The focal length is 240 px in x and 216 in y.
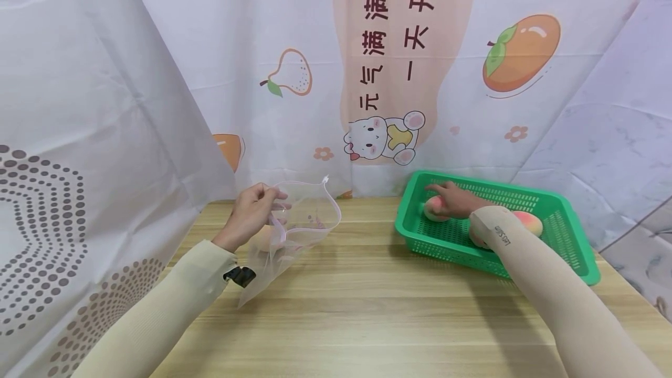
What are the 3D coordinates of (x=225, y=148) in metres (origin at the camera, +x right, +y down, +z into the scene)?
(-0.255, -0.101, 0.545)

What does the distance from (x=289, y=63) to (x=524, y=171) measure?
66.1cm

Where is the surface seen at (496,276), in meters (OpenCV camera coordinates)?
(0.334, 0.206, 0.519)

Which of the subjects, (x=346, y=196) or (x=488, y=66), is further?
(x=346, y=196)

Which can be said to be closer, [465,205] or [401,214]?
[465,205]

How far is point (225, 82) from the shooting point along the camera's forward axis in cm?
49.0

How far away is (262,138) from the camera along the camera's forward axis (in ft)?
1.98

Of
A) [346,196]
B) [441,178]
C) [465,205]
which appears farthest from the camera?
[346,196]

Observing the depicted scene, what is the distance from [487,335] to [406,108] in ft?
1.67

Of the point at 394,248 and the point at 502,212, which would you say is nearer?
the point at 502,212

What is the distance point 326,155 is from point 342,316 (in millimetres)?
396

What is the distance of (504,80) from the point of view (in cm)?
50.6

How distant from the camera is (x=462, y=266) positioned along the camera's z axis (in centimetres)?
53.8

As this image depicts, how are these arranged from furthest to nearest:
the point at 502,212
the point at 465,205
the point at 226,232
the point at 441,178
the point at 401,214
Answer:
the point at 441,178
the point at 401,214
the point at 465,205
the point at 502,212
the point at 226,232

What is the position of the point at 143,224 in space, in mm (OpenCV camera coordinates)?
(-403, 79, 501)

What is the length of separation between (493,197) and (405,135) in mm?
300

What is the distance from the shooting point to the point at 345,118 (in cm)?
54.0

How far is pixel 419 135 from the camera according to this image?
588 millimetres

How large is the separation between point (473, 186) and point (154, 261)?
0.77 m

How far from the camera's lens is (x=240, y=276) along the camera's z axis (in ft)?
1.18

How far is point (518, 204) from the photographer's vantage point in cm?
60.8

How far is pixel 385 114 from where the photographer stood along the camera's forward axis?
0.56 m

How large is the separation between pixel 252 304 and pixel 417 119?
22.17 inches
